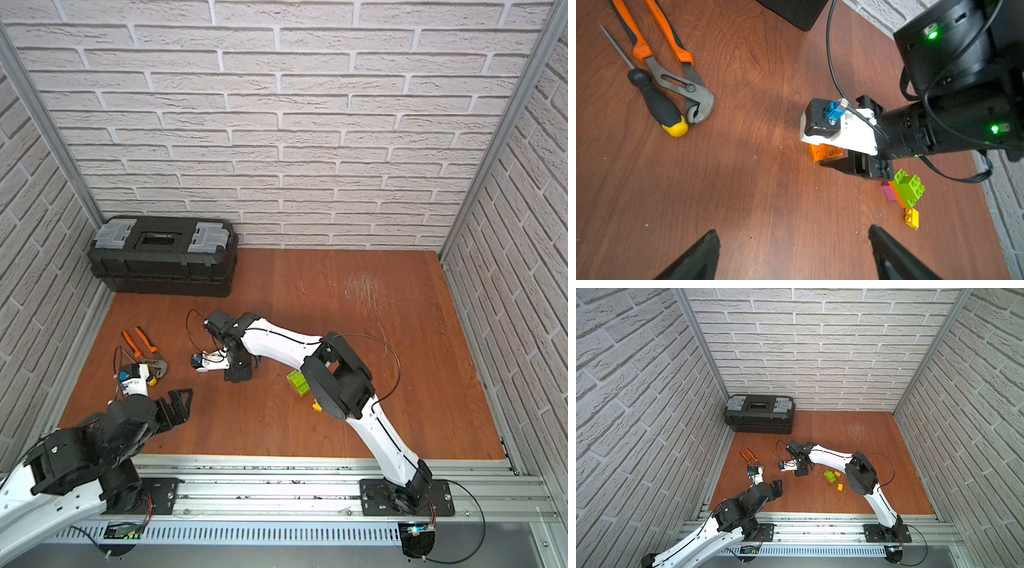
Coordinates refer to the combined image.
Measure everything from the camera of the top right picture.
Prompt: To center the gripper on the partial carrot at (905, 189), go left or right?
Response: right

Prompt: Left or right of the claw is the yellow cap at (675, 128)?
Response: left

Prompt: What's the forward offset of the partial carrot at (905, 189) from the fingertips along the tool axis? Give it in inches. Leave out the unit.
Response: 7.1

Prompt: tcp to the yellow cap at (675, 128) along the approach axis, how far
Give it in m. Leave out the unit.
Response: 0.111

